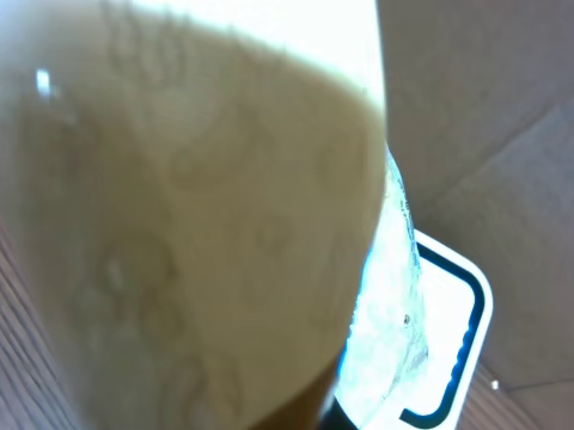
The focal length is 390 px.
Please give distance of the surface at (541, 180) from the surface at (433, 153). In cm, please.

6.3 cm

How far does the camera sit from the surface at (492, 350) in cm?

28.8 cm

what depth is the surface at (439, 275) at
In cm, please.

20.4 cm

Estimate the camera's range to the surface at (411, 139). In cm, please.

26.0 cm

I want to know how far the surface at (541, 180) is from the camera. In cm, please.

21.2 cm

